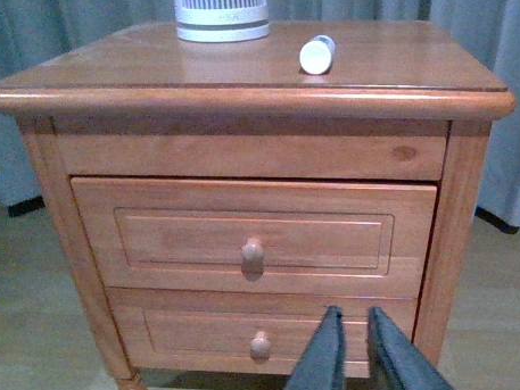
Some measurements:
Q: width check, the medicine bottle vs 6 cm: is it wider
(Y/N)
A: N
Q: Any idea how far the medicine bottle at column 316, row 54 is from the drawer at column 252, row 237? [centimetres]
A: My estimate is 19.7 cm.
